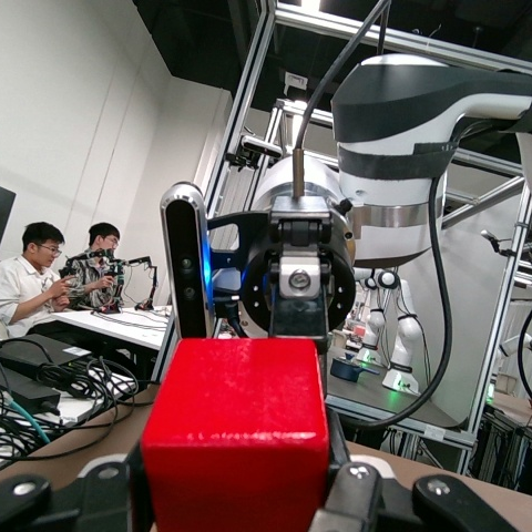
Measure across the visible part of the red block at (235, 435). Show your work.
Physical span ≈ 4.7 cm
Endpoints: (143, 435), (327, 435)
Span in the image = 327 - 143 = 184 px
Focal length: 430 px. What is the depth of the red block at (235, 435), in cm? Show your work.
Depth = focal length * physical span / span in the image = 430 * 4.7 / 184 = 11.0 cm
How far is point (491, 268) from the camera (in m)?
2.090
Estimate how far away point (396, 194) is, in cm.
36.6
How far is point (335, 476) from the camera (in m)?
0.116
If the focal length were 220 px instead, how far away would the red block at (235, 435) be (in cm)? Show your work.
Depth = focal length * physical span / span in the image = 220 * 4.7 / 184 = 5.6 cm
